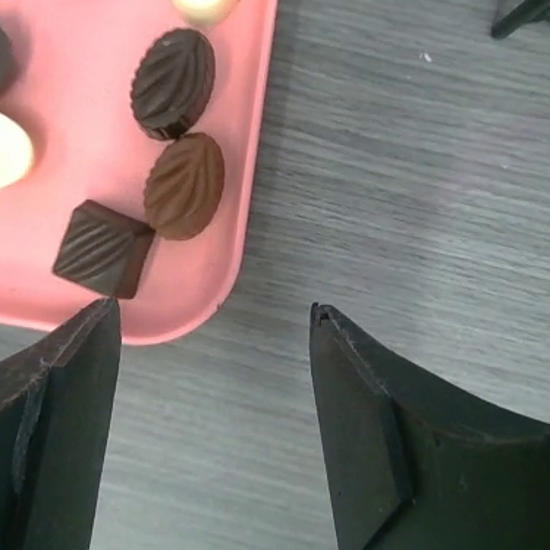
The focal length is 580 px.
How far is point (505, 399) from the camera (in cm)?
18.7
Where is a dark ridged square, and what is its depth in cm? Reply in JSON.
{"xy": [103, 250], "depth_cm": 18.2}
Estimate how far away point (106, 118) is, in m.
0.192
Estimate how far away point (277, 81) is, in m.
0.185
